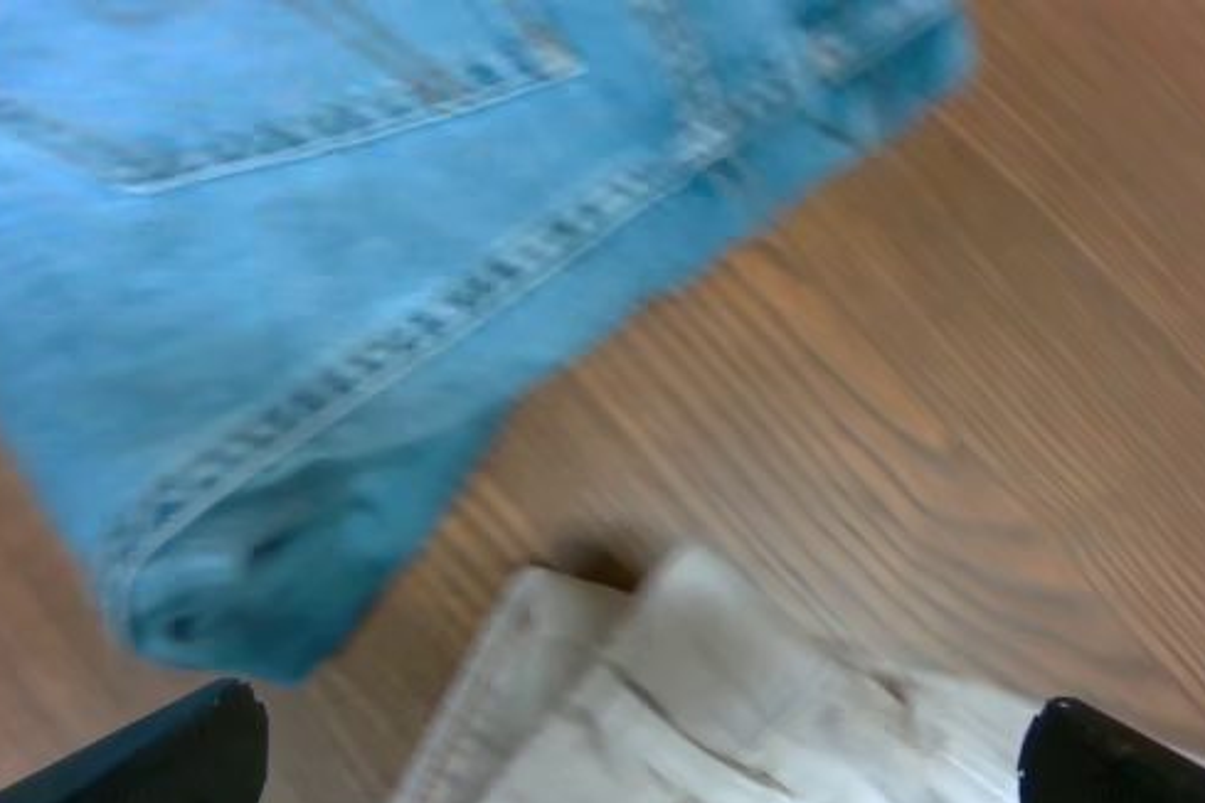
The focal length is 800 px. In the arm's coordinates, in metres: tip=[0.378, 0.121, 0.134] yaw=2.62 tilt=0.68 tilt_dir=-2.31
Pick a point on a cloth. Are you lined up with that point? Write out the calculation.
Cloth: at (267, 222)
Where the gripper would land if it went straight down: (560, 659)
Error right in the picture ≈ -0.078 m
Error up in the picture ≈ 0.105 m
Picture right, in the arm's axes = (cos(yaw), sin(yaw)) = (cos(2.62), sin(2.62)) = (-0.867, 0.498)
Picture up, in the arm's axes = (-sin(yaw), cos(yaw)) = (-0.498, -0.867)
Move = error right · picture right + error up · picture up = -0.078 · (-0.867, 0.498) + 0.105 · (-0.498, -0.867) = (0.015, -0.130) m
Target = tip + move = (0.378, 0.121) + (0.015, -0.130) = (0.393, -0.009) m
Distance to move = √(0.015² + (-0.130)²) = 0.131 m
Lined up (within 0.02 m)? 0.131 ≥ 0.02, so no
